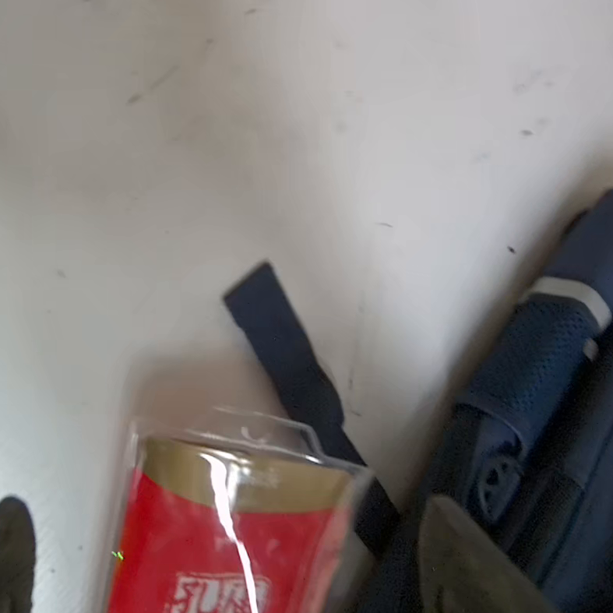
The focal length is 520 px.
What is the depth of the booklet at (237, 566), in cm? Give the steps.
Physical size ≈ 7.9 cm
Edges: (117, 547), (331, 581)
Size in pixels = √((331 − 117)² + (581 − 547)²) = 217 px
Depth = focal length × physical size / size in pixels = 520 × 7.9 / 217 = 18.9 cm
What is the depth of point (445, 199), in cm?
26.6
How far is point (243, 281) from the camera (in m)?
0.21
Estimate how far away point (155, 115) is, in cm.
18.8
